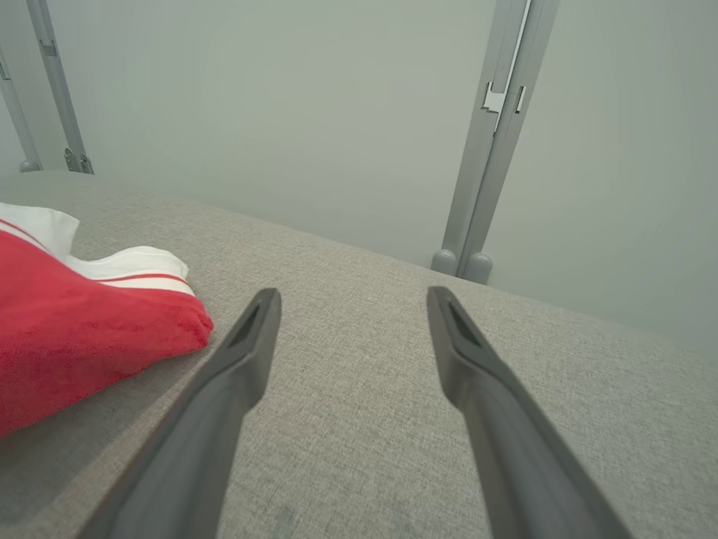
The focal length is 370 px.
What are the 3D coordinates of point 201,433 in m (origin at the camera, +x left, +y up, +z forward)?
(0.028, -0.029, 0.063)

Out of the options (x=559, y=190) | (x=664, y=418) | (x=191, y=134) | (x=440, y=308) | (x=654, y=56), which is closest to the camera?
(x=440, y=308)

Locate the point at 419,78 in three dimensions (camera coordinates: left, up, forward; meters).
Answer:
(-0.087, 0.272, 0.526)

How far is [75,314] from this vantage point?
0.487ft

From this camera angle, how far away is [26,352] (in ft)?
0.42

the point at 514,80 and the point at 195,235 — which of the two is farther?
the point at 514,80

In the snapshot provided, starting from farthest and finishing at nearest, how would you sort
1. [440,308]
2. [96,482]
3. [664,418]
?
[664,418] → [96,482] → [440,308]

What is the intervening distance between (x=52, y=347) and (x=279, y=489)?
10.9 centimetres

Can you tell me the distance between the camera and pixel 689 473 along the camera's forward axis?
0.18 meters

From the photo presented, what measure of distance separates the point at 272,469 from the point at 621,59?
0.56m

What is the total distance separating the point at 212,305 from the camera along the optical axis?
25.0 centimetres

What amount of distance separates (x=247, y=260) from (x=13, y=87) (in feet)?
2.83

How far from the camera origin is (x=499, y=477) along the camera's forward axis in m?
0.06

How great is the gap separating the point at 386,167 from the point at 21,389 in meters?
0.55

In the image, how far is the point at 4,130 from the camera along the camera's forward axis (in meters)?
0.74

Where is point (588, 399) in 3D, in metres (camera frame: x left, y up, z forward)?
(-0.133, -0.075, 0.218)

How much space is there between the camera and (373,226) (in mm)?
661

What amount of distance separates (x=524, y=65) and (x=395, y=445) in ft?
1.65

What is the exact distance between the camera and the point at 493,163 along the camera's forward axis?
548 millimetres

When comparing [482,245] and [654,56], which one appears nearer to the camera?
[654,56]

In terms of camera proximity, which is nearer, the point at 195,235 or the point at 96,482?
the point at 96,482

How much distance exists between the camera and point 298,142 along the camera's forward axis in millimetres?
641

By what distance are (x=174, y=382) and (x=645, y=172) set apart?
58.2 cm
